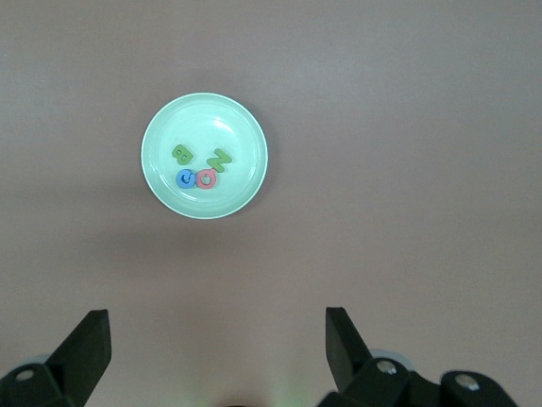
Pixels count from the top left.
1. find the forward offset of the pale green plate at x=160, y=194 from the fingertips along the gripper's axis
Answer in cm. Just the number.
42
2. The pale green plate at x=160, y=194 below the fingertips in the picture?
nope
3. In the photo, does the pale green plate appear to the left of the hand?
yep
